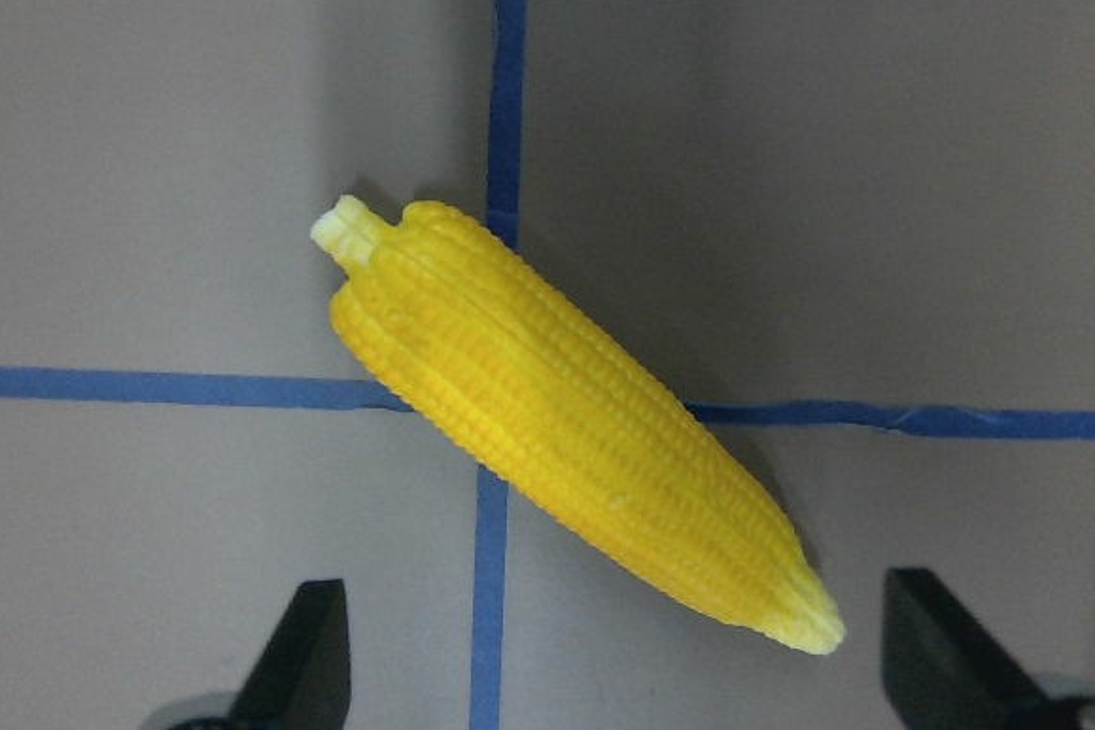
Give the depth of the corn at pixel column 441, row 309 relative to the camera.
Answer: 233 millimeters
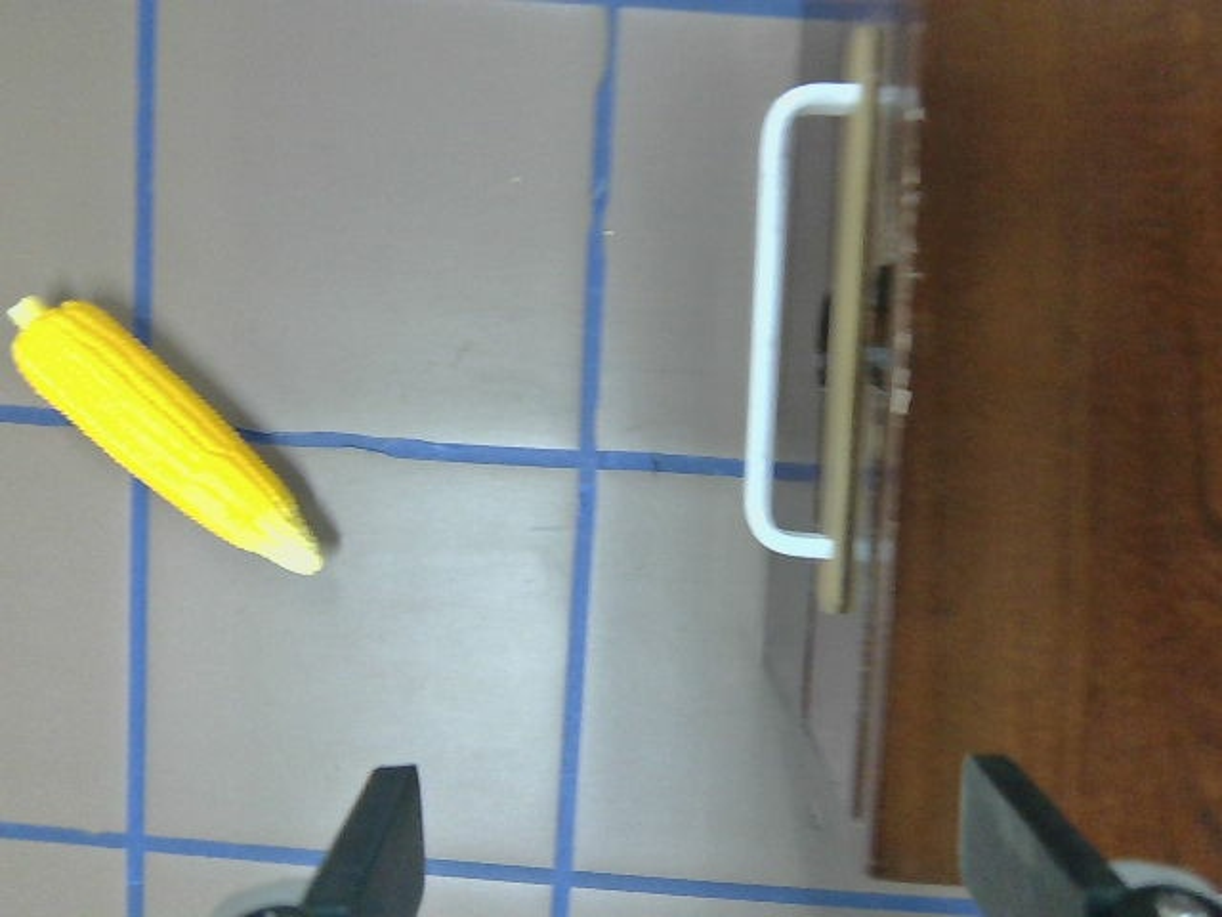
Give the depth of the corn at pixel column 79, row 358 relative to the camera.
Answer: 434 millimeters
